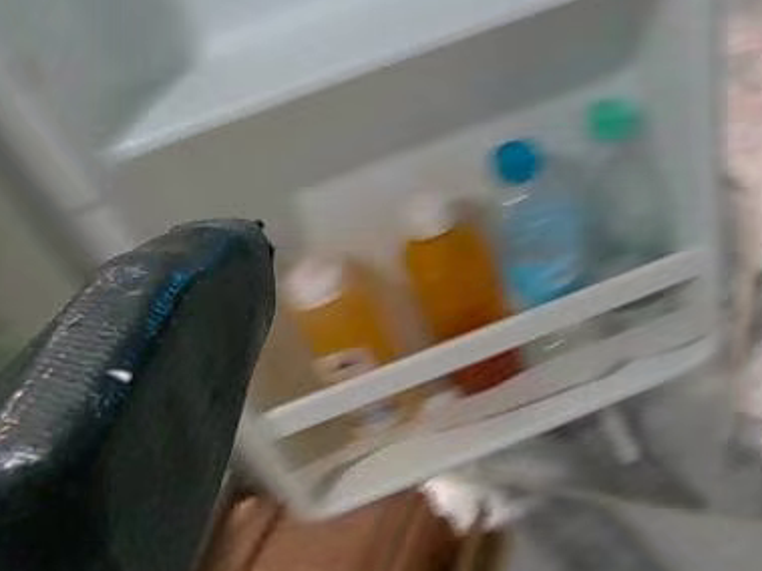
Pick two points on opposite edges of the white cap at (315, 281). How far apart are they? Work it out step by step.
Real size ~ 3.4 cm
Edges: (315, 256), (315, 308)
Apparent size = 308 - 256 = 52 px
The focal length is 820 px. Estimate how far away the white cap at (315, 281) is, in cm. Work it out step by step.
Depth = focal length * real size / apparent size = 820 * 3.4 / 52 = 53.6 cm
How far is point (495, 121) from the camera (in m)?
0.513
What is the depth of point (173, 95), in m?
0.416
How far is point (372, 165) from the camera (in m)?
0.517
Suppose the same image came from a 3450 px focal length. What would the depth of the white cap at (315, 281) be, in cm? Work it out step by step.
Depth = focal length * real size / apparent size = 3450 * 3.4 / 52 = 225.6 cm
